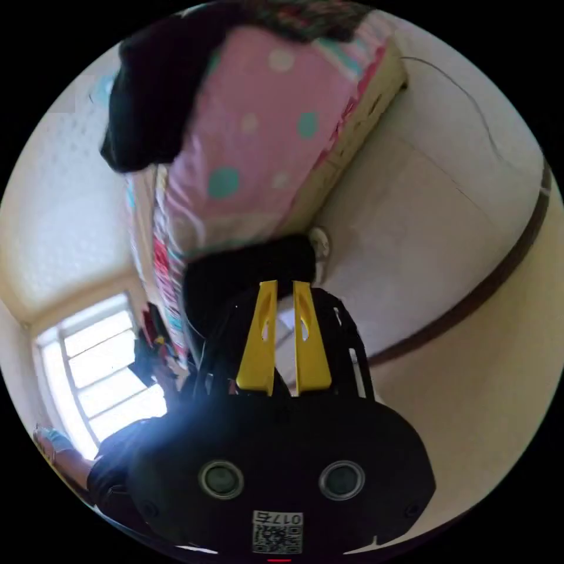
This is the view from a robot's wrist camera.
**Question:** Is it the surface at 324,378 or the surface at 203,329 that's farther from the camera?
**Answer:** The surface at 203,329

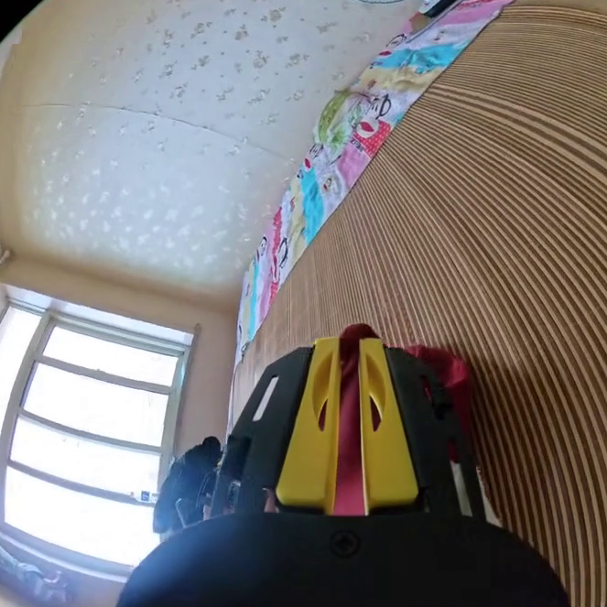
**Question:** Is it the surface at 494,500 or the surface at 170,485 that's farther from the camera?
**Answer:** The surface at 170,485

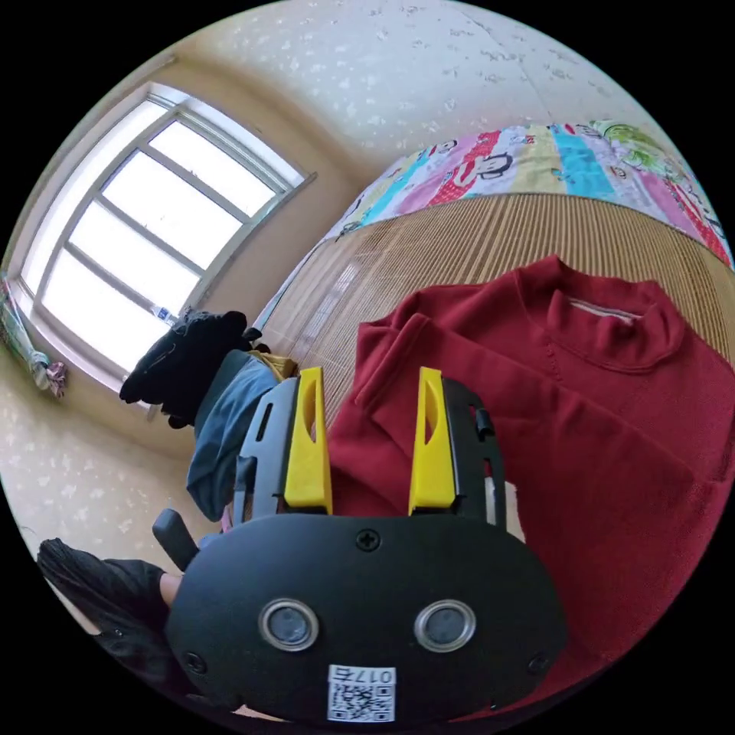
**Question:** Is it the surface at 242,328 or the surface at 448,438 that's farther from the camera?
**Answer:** The surface at 242,328

